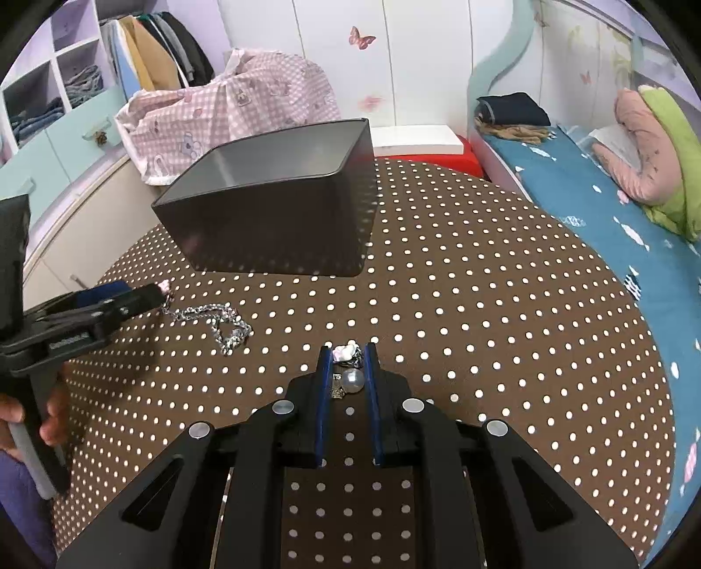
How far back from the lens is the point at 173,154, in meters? 0.633 m
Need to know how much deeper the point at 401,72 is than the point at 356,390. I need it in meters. 0.841 m
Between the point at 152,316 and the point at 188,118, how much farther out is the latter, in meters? 0.358 m
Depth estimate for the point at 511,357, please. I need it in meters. 0.115 m
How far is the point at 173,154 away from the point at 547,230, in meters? 0.911 m
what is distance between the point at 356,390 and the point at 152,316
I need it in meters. 0.172 m
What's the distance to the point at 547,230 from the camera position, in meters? 0.162 m
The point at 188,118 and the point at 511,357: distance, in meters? 0.835 m
